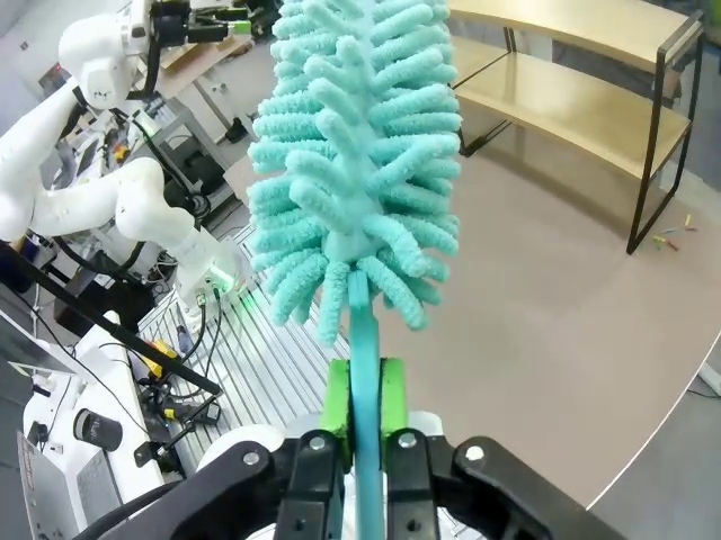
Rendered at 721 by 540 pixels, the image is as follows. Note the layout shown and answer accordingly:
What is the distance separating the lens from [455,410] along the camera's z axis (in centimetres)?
55.5

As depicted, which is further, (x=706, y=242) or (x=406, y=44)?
(x=706, y=242)

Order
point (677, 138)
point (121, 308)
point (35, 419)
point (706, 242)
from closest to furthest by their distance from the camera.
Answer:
1. point (677, 138)
2. point (706, 242)
3. point (35, 419)
4. point (121, 308)

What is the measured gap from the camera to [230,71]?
4032mm

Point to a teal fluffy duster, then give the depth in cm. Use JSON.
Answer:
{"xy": [355, 169], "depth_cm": 11.8}

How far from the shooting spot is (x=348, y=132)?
114 millimetres

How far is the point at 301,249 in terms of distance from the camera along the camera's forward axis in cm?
12.7

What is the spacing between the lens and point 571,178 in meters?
0.687

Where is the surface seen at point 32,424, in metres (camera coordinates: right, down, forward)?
(-1.047, 0.469, 0.935)

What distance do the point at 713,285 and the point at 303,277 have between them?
0.670 metres

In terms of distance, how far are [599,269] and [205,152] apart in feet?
8.536

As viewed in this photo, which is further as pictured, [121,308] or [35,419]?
[121,308]

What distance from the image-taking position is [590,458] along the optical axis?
17.46 inches

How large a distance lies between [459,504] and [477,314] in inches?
21.95

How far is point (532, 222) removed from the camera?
2.201 feet

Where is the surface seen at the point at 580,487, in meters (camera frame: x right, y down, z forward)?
(0.285, 0.274, 0.429)

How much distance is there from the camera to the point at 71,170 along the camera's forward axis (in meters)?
2.272

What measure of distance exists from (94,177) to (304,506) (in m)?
2.481
